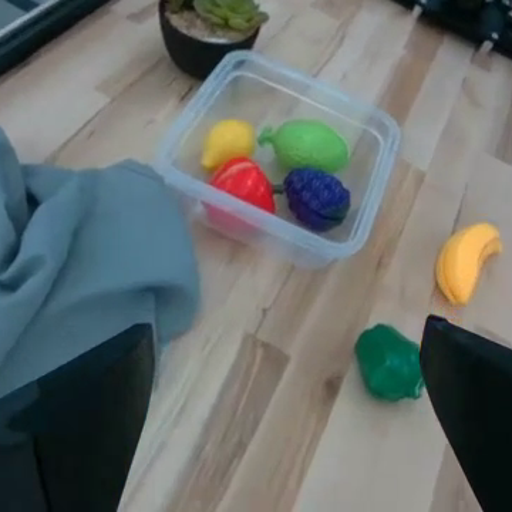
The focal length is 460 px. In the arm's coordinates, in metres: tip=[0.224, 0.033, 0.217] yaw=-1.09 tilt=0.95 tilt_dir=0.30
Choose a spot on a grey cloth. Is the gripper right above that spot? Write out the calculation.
Grey cloth: pixel (53, 262)
Where the gripper would land: (173, 480)
Offset right in the image: about -0.089 m
Offset up in the image: about 0.107 m
Image right, in the arm's axes = (cos(yaw), sin(yaw)) = (cos(-1.09), sin(-1.09)) = (0.462, -0.887)
Image up, in the arm's axes = (-sin(yaw), cos(yaw)) = (0.887, 0.462)
Move = offset right * image right + offset up * image up = -0.089 * (0.462, -0.887) + 0.107 * (0.887, 0.462) = (0.054, 0.128) m
Target = tip + move = (0.224, 0.033) + (0.054, 0.128) = (0.278, 0.161) m
Length of the move = sqrt(0.054^2 + 0.128^2) = 0.139 m
Lined up (within 0.02 m)? 0.139 >= 0.02, so no
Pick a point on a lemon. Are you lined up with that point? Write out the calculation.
Lemon: pixel (229, 144)
Where the gripper would land: (173, 480)
Offset right in the image: about 0.022 m
Offset up in the image: about 0.256 m
Image right, in the arm's axes = (cos(yaw), sin(yaw)) = (cos(-1.09), sin(-1.09)) = (0.462, -0.887)
Image up, in the arm's axes = (-sin(yaw), cos(yaw)) = (0.887, 0.462)
Move = offset right * image right + offset up * image up = 0.022 * (0.462, -0.887) + 0.256 * (0.887, 0.462) = (0.237, 0.099) m
Target = tip + move = (0.224, 0.033) + (0.237, 0.099) = (0.461, 0.132) m
Length of the move = sqrt(0.237^2 + 0.099^2) = 0.257 m
Lined up (within 0.02 m)? 0.257 >= 0.02, so no
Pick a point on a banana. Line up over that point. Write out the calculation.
Banana: pixel (472, 243)
Where the gripper would land: (173, 480)
Offset right in the image: about 0.244 m
Offset up in the image: about 0.192 m
Image right, in the arm's axes = (cos(yaw), sin(yaw)) = (cos(-1.09), sin(-1.09)) = (0.462, -0.887)
Image up, in the arm's axes = (-sin(yaw), cos(yaw)) = (0.887, 0.462)
Move = offset right * image right + offset up * image up = 0.244 * (0.462, -0.887) + 0.192 * (0.887, 0.462) = (0.283, -0.128) m
Target = tip + move = (0.224, 0.033) + (0.283, -0.128) = (0.507, -0.095) m
Length of the move = sqrt(0.283^2 + (-0.128)^2) = 0.311 m
Lined up to begin with (within 0.02 m)? 0.311 >= 0.02, so no
